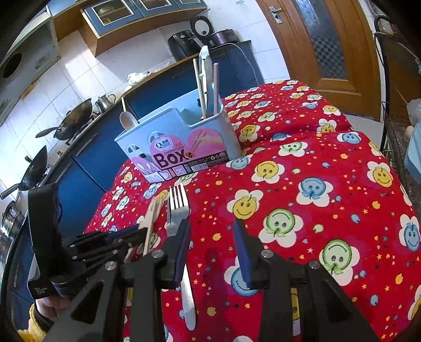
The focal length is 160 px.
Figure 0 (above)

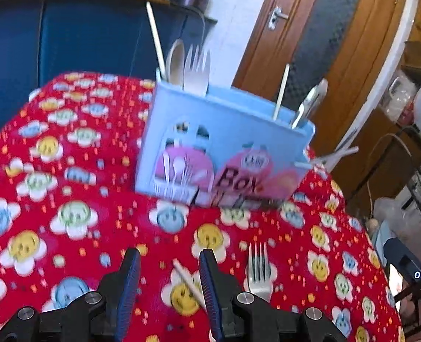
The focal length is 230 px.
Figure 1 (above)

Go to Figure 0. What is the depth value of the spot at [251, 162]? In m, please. The camera is separated from the spot at [251, 162] by 0.201 m.
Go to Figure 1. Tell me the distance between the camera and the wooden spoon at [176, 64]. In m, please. The z-distance from the camera to the wooden spoon at [176, 64] is 0.191 m.
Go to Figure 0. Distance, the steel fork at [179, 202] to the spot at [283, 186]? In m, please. The direct distance between the steel fork at [179, 202] and the spot at [283, 186] works out to 0.127 m.
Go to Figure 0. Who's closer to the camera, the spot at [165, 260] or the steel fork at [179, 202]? From the camera's viewpoint, the closer of the spot at [165, 260] and the steel fork at [179, 202] is the spot at [165, 260].
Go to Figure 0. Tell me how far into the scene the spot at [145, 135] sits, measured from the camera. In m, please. The spot at [145, 135] is at a depth of 0.219 m.
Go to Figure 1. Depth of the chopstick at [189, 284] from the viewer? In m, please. The scene depth at the chopstick at [189, 284] is 0.157 m.
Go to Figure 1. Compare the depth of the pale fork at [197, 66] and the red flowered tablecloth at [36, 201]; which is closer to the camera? From the camera's viewpoint, the closer of the pale fork at [197, 66] and the red flowered tablecloth at [36, 201] is the red flowered tablecloth.
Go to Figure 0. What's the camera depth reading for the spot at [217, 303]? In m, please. The spot at [217, 303] is at a depth of 0.105 m.
